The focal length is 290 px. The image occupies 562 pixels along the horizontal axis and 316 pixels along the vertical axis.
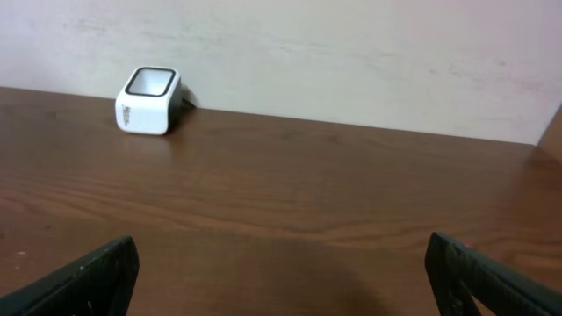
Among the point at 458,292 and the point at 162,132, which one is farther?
the point at 162,132

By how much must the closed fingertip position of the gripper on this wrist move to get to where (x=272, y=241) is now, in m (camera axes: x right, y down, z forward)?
(-0.006, 0.057, 0.212)

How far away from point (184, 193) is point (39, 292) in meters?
0.306

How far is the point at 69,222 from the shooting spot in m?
0.306

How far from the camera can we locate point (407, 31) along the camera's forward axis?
0.506m

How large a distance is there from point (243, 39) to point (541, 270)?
0.536 metres

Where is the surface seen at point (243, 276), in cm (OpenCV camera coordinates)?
(-3.3, 11.3, 26.7)

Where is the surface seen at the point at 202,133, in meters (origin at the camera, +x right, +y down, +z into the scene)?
(-0.134, -0.041, 0.503)

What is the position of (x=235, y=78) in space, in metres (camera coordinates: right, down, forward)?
(-0.085, -0.156, 0.569)

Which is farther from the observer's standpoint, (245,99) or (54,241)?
(245,99)

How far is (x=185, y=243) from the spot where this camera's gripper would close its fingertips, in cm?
22.9

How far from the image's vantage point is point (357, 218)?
349mm

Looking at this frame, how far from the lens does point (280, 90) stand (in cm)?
57.5

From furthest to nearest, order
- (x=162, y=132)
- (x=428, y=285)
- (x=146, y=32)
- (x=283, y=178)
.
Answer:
(x=146, y=32) → (x=162, y=132) → (x=283, y=178) → (x=428, y=285)

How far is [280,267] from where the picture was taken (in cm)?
28.0

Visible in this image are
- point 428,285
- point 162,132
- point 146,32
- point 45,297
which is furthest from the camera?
point 146,32

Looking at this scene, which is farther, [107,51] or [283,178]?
[107,51]

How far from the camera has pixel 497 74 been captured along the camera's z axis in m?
0.529

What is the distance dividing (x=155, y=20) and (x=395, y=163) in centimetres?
50.1

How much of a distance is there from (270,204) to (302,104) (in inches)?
11.42

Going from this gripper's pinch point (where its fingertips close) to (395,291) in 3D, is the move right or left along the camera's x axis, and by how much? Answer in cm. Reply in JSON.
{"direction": "right", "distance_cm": 11.0}

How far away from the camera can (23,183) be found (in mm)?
353

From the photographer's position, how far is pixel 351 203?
37.3 centimetres

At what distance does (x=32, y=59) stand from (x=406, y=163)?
0.760 metres

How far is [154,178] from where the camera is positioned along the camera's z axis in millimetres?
383

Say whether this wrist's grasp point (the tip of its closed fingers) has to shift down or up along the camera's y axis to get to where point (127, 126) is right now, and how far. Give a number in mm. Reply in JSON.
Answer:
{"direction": "up", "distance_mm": 85}

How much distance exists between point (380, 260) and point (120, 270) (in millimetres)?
274
